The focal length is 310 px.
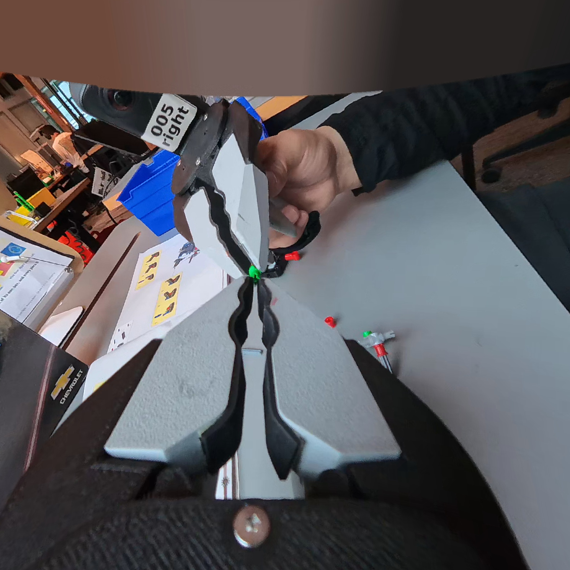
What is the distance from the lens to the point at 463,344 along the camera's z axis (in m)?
0.207

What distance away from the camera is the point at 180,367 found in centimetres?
8.1

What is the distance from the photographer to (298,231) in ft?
0.883

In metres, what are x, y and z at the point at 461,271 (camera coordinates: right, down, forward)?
(0.130, -0.008, 0.248)

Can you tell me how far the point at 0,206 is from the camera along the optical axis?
1662 mm

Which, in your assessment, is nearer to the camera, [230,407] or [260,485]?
[230,407]

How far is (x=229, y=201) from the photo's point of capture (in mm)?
174

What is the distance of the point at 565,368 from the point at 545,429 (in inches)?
1.45

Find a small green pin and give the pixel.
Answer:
(253,273)

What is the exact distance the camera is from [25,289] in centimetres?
44.3

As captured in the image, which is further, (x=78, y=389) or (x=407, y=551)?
(x=78, y=389)

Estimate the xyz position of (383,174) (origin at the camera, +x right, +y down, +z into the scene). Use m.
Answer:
(0.089, -0.102, 0.309)

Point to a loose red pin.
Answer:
[329, 320]

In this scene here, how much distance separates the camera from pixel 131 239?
2.356ft

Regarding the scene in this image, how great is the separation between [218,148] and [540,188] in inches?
15.88

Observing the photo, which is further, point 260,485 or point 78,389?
point 78,389

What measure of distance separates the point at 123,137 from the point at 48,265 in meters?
0.660

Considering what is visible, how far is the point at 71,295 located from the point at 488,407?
74.3cm

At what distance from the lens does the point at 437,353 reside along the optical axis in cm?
20.9

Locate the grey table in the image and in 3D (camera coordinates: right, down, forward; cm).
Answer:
(445, 301), at (11.4, 1.3, 23.6)
